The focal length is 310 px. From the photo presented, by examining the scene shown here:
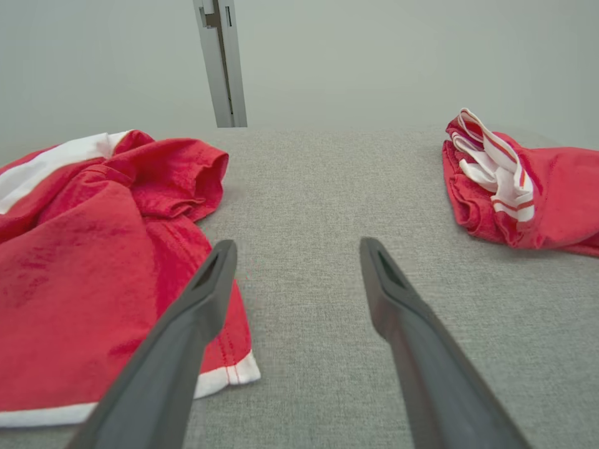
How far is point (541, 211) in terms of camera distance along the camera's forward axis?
0.222m

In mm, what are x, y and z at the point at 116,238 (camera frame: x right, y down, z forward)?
(-114, 9, 187)

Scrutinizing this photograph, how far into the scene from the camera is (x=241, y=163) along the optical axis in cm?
33.6

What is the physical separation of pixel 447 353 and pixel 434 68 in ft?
2.494

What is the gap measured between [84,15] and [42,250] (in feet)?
2.275

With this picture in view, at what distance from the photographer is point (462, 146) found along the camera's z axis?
1.037 feet

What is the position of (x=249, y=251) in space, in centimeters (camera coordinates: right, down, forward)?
(-3.7, 2.0, 23.1)

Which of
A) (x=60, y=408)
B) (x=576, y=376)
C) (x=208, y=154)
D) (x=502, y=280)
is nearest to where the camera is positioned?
(x=60, y=408)

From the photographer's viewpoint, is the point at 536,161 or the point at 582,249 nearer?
the point at 582,249

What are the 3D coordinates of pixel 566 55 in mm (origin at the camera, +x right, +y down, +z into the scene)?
(576, -364, 659)

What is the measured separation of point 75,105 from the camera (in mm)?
724

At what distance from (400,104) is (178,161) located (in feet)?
2.051

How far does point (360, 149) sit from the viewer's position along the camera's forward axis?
14.38 inches

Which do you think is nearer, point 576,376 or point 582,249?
point 576,376

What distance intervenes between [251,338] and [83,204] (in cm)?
13.5

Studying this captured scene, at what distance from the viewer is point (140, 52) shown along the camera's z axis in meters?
0.652

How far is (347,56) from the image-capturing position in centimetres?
66.3

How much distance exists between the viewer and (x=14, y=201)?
0.197 metres

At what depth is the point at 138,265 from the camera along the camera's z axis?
18.6 centimetres

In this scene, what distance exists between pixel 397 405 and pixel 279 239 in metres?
0.133

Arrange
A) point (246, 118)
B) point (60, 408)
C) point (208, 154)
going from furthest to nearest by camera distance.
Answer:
point (246, 118) → point (208, 154) → point (60, 408)

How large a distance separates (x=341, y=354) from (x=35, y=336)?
174mm

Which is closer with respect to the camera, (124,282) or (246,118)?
(124,282)
